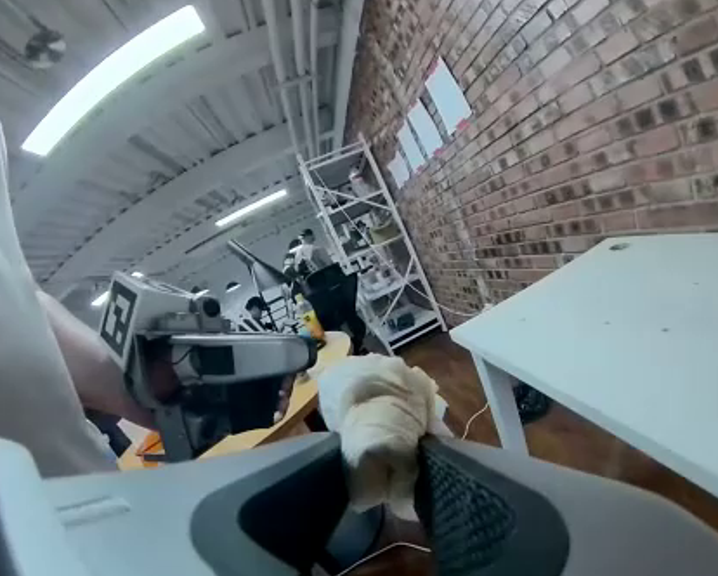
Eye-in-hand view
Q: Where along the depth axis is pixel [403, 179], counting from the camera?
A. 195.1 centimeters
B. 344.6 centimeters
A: A
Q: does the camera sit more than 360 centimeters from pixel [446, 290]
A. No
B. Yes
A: A
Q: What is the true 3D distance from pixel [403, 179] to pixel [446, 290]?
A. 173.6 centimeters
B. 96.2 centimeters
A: B
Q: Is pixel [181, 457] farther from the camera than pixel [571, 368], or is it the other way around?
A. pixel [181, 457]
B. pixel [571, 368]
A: B
